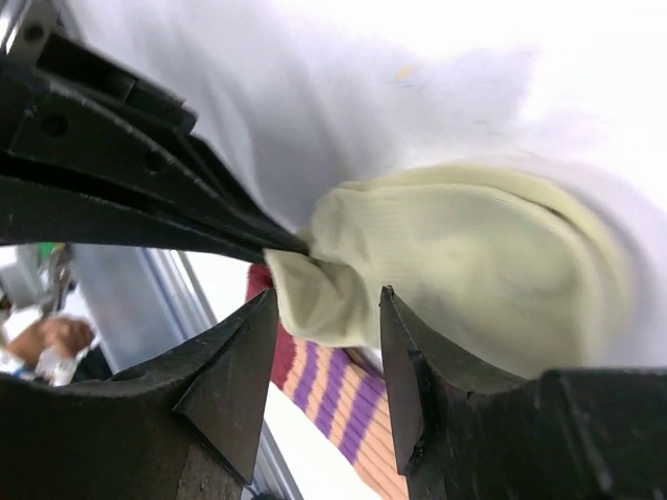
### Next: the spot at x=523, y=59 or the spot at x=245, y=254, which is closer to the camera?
The spot at x=523, y=59.

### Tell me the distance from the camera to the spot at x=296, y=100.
Maybe 189 mm.

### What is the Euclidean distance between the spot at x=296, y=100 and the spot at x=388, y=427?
The distance is about 162 mm.

